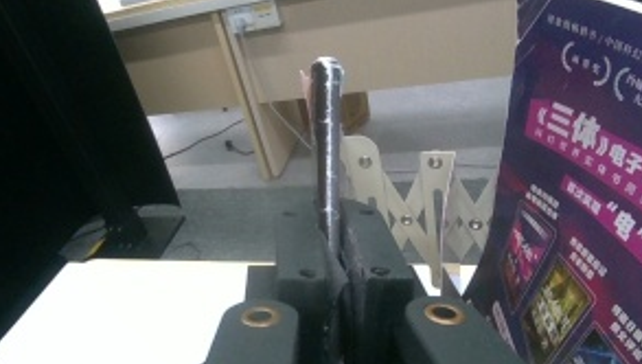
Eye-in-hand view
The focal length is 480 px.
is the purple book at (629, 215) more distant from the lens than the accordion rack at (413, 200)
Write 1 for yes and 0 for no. 0
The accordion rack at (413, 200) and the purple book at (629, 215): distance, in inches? About 6 inches.
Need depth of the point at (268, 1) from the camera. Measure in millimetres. About 1479 millimetres.
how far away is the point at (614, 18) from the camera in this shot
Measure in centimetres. About 21 centimetres.
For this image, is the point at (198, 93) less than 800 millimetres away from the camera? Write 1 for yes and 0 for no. 0
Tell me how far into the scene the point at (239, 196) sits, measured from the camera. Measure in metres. About 1.82 metres.
